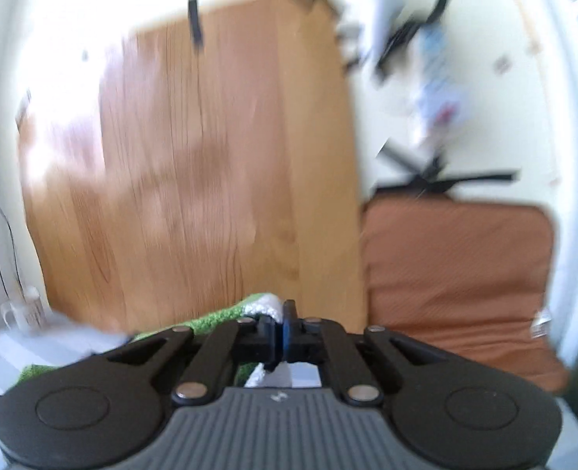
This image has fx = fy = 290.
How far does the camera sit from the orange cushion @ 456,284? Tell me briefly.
Roughly 536 mm from the viewpoint.
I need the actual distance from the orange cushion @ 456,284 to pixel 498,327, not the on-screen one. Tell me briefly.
137 mm
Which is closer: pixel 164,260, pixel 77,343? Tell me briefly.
Pixel 77,343 is in front.
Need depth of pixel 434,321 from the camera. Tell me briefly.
I'd say 485 mm.
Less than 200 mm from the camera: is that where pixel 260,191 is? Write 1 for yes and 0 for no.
0
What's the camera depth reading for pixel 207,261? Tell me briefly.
599 mm.
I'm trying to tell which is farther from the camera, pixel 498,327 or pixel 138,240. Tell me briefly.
The more distant is pixel 138,240.
